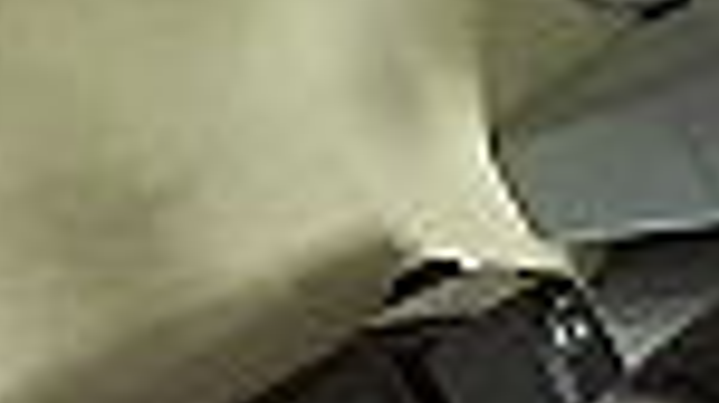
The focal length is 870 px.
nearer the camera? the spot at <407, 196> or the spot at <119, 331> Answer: spot at <119, 331>
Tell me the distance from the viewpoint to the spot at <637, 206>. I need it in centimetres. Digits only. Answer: 115.8
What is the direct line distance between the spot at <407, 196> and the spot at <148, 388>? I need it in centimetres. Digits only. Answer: 42.7
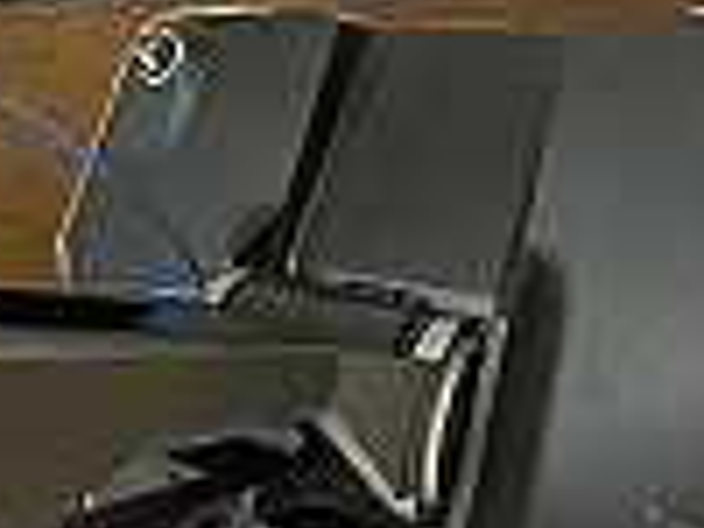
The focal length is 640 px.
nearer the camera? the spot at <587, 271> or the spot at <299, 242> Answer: spot at <587, 271>
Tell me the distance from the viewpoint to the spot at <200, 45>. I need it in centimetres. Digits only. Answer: 58.2
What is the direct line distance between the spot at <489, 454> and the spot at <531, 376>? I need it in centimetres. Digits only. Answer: 5.4
